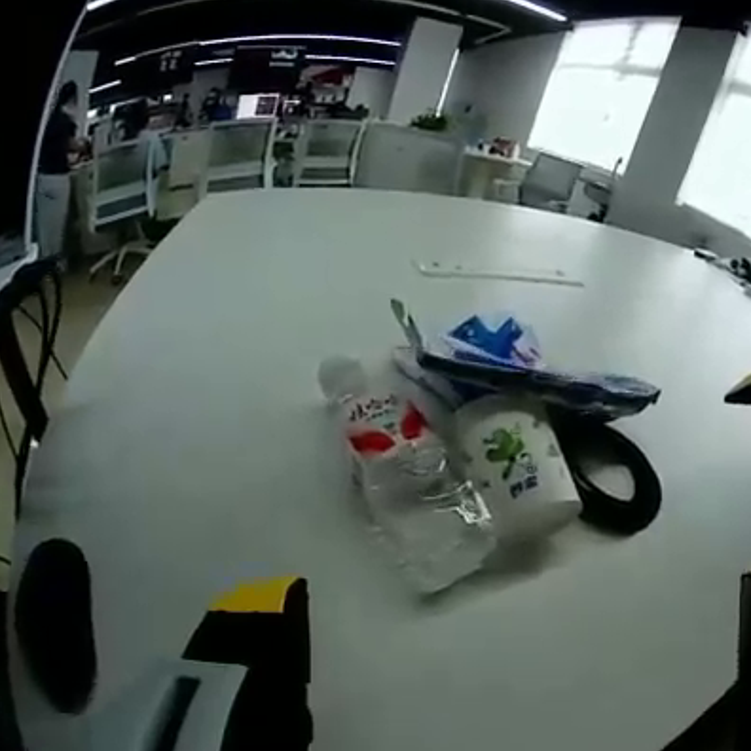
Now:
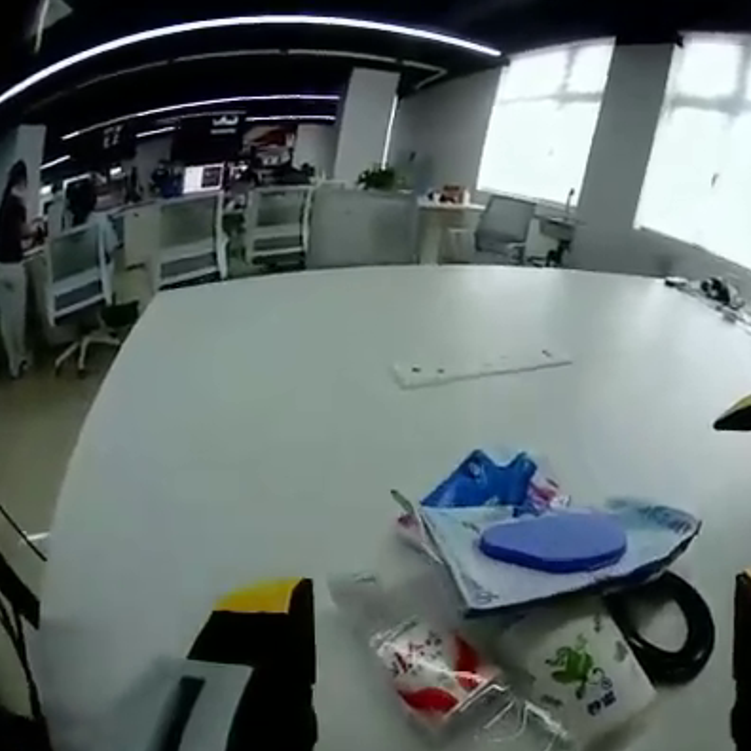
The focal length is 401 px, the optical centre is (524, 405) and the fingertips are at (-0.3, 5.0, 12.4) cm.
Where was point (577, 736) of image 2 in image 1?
[496, 525]
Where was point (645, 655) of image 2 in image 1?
[588, 493]
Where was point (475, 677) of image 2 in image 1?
[418, 434]
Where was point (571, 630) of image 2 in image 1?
[511, 417]
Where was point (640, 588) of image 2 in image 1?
[584, 419]
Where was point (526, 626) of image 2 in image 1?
[474, 409]
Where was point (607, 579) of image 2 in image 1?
[547, 385]
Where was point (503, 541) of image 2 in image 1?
[475, 354]
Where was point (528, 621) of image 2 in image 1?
[477, 404]
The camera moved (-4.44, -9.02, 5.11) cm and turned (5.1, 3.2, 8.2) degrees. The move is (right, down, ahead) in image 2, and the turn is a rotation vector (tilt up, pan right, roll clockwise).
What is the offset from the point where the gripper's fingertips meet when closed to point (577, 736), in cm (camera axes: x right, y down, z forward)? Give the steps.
In image 1: (496, 525)
Lens distortion: too large to triangulate
Depth ≈ 15.7 cm
Right of the camera ≈ 2.8 cm
Down from the camera ≈ 17.6 cm
From the fingertips = (right, down, depth) − fingertips = (2.8, 17.6, 15.7) − (-0.3, 5.0, 12.4) = (3.1, 12.6, 3.3) cm
Would the fingertips close on that exact spot? no
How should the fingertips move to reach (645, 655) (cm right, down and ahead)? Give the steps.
In image 1: (588, 493)
Lens distortion: too large to triangulate
Depth ≈ 22.5 cm
Right of the camera ≈ 8.2 cm
Down from the camera ≈ 17.0 cm
From the fingertips = (right, down, depth) − fingertips = (8.2, 17.0, 22.5) − (-0.3, 5.0, 12.4) = (8.5, 12.0, 10.1) cm
Would the fingertips close on that exact spot? no
